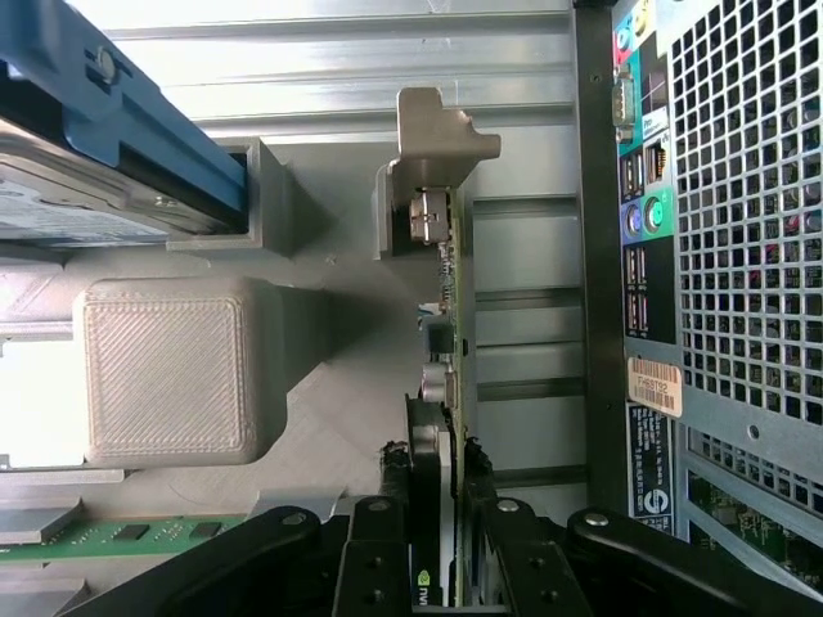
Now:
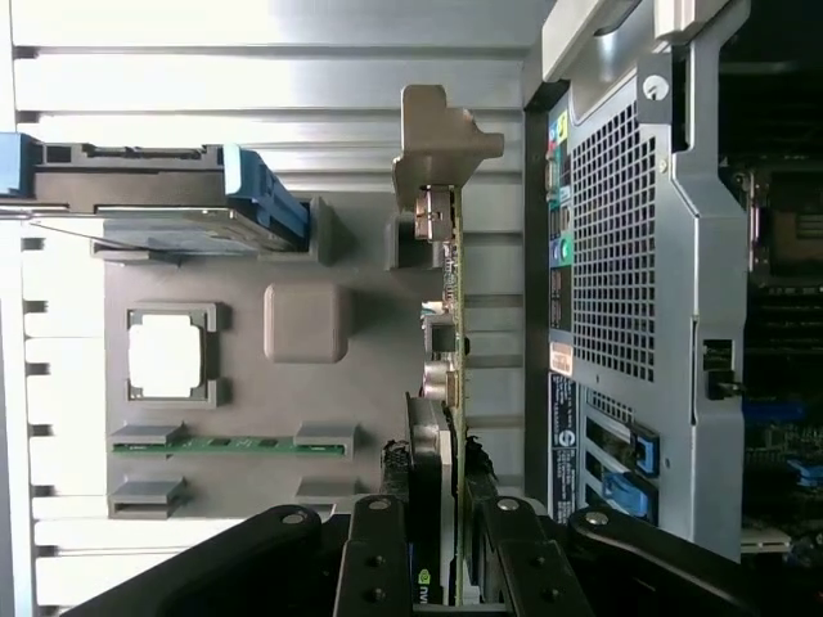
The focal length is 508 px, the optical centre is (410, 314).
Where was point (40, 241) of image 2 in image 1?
out of view
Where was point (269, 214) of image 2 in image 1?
[116, 139]
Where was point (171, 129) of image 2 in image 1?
hidden
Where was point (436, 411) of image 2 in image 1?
on the gripper
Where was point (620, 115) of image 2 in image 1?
out of view
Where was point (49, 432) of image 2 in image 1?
out of view
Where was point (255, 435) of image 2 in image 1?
[189, 514]
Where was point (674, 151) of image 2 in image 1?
out of view
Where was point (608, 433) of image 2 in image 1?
[748, 509]
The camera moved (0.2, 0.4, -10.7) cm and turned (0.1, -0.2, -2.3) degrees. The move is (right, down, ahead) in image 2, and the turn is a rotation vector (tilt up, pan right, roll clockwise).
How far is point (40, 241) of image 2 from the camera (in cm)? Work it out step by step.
Same point in image 1: out of view, so can't triangulate
Depth by eye ≈ 32.1 cm
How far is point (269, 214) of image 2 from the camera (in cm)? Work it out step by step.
Same point in image 1: (116, 139)
Lens distortion: small
With the camera's turn undone = (116, 139) rotated by (-0.1, 0.2, 2.3) degrees = (126, 129)
Shift in x = 126 - 269 = -143 px
Pixels from centre = 126 - 410 = -284 px
Depth = (focal length · move right - pixels from centre · move ahead) / shift = (508 · 0.2 - (-284) · (-10.7)) / (-143) = (101.6 - 3038.8) / (-143) = -2937.2 / (-143) = 20.5 cm
